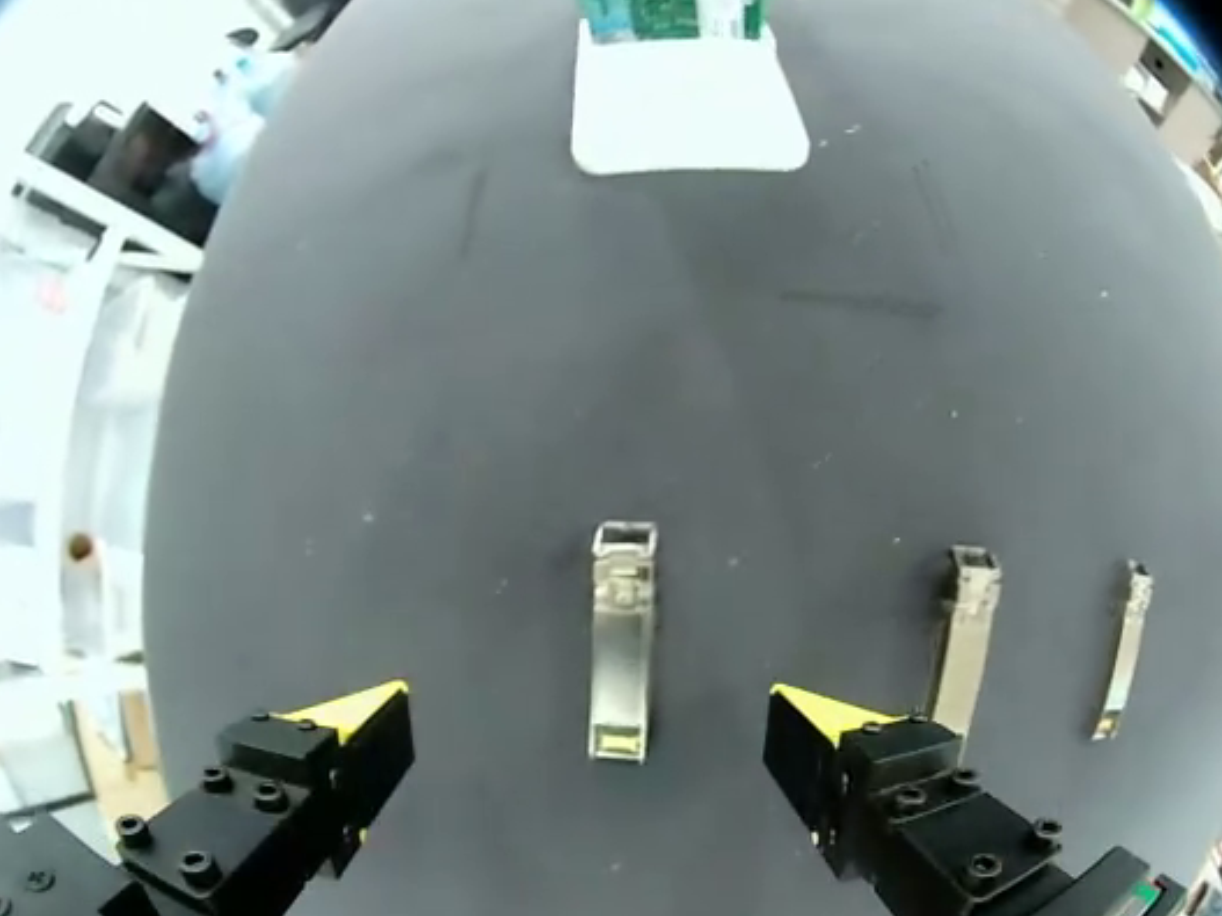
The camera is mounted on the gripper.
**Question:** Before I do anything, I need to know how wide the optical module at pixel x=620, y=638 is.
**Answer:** approximately 0.015 m

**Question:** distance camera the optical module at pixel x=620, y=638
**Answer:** approximately 0.119 m

